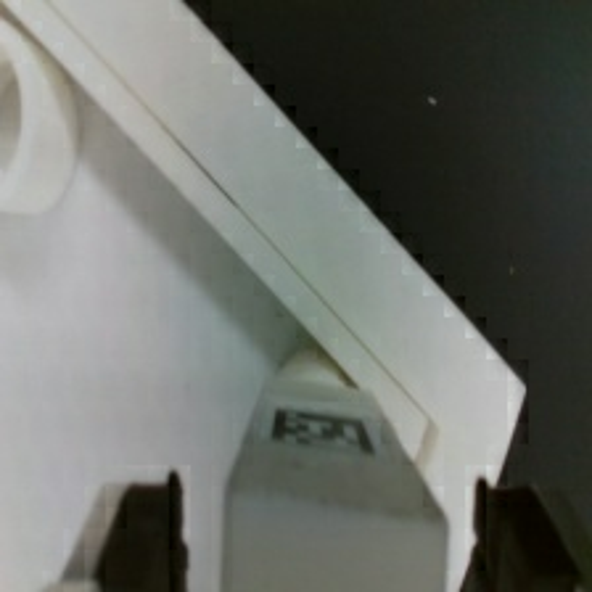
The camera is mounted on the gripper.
The distance from the camera to the spot at pixel x=453, y=537 is 5.0 inches.
In camera coordinates, the spot at pixel x=566, y=223 has a depth of 6.0 inches.
Seen from the camera, the spot at pixel x=363, y=162 lies at a depth of 6.0 inches.
Weighing the spot at pixel x=329, y=421 against the spot at pixel x=278, y=204 for camera distance, the nearer is the spot at pixel x=329, y=421.
The depth of the spot at pixel x=101, y=463 is 5.9 inches.
The distance between the lens and the spot at pixel x=395, y=366 is 4.9 inches.
